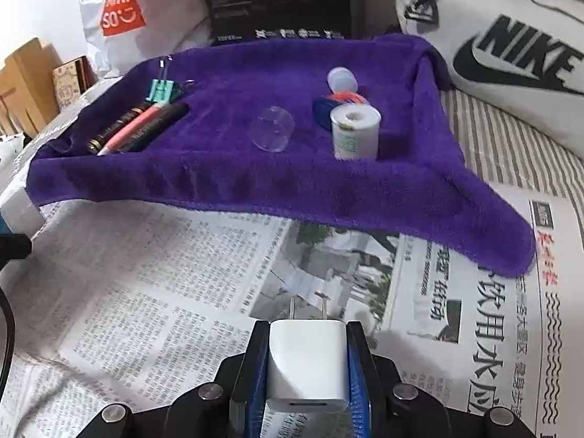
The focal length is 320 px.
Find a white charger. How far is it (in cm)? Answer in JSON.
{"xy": [308, 351], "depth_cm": 10.1}
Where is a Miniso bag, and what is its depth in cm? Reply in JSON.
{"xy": [126, 32], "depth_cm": 32.4}
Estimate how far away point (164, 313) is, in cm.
15.0
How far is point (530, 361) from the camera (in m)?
0.115
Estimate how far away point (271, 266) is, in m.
0.164
